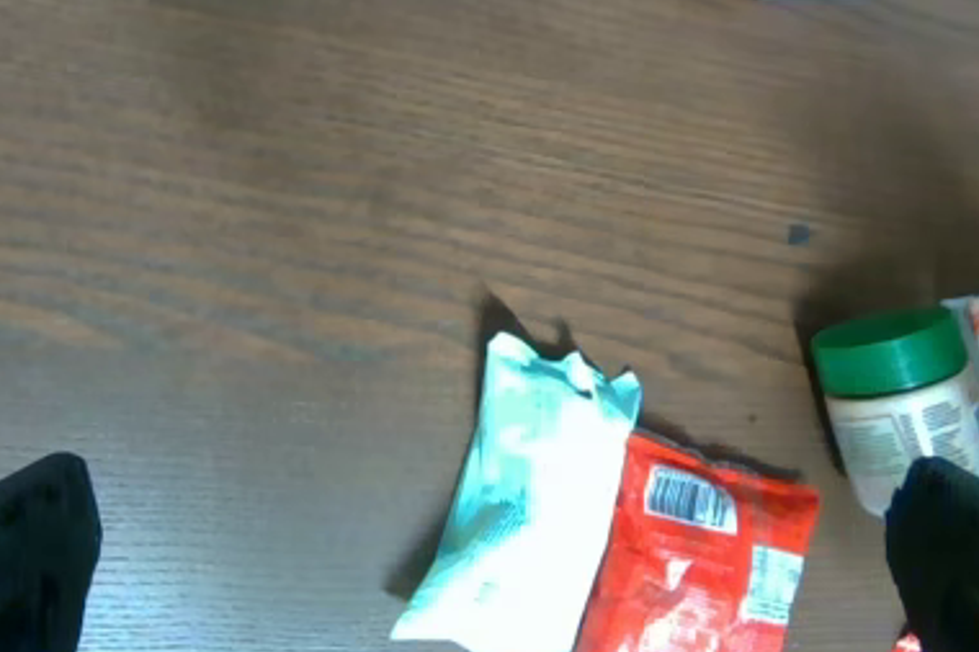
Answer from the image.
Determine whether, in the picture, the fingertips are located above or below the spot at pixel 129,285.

Below.

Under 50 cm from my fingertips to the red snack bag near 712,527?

Yes.

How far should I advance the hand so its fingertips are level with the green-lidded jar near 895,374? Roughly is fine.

Roughly 23 cm.

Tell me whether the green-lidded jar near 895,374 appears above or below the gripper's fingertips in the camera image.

Above.

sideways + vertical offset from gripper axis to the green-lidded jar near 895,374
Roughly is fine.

18 cm to the right, then 16 cm down.

